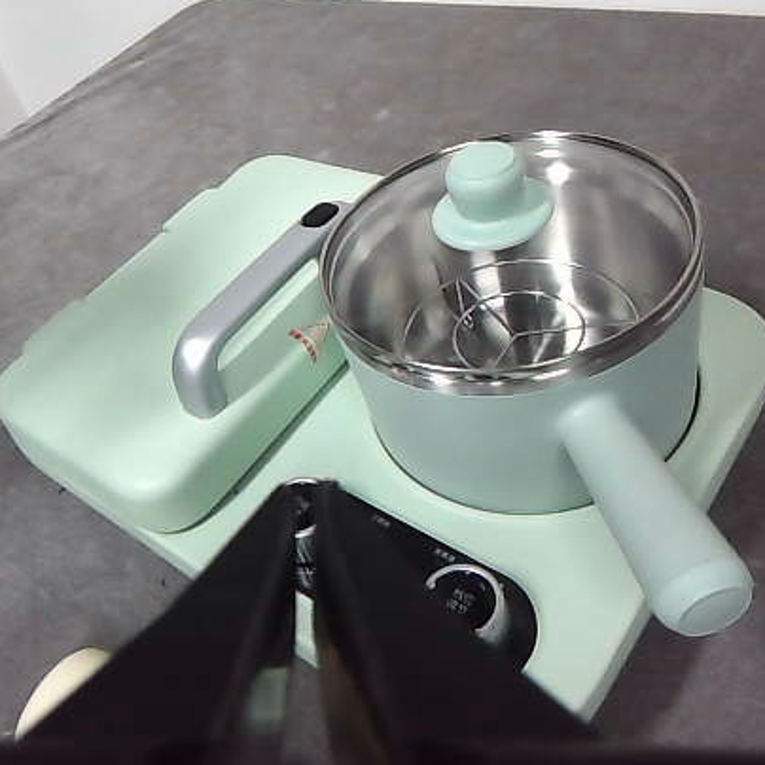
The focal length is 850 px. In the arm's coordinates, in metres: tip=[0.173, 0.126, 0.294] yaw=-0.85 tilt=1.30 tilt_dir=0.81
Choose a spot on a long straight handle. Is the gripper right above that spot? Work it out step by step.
Long straight handle: at (695, 584)
Going straight down, the gripper lands: below the image
Gap right in the image ~ 0.075 m
Gap up in the image ~ 0.076 m
Image right, in the arm's axes = (cos(yaw), sin(yaw)) = (cos(-0.85), sin(-0.85)) = (0.660, -0.751)
Image up, in the arm's axes = (-sin(yaw), cos(yaw)) = (0.751, 0.660)
Move = gap right * image right + gap up * image up = 0.075 * (0.660, -0.751) + 0.076 * (0.751, 0.660) = (0.107, -0.006) m
New position = tip + move = (0.173, 0.126) + (0.107, -0.006) = (0.280, 0.120) m
Length of the move = sqrt(0.107**2 + (-0.006)**2) = 0.107 m
Lined up (within 0.02 m)? 0.107 >= 0.02, so no
